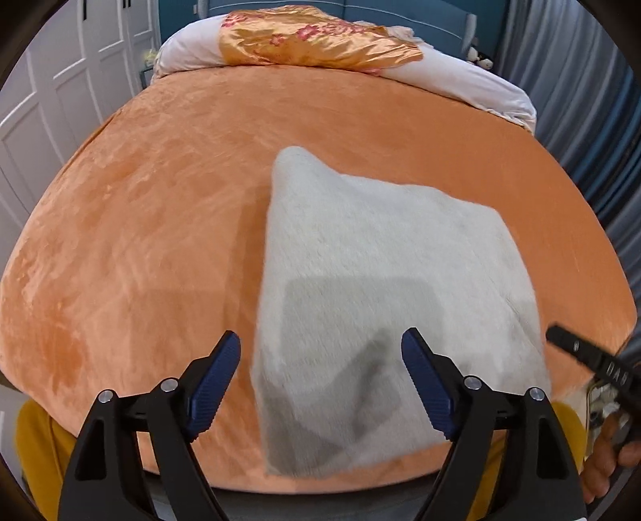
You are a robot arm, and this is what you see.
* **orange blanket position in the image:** <160, 224>
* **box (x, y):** No box in this image.
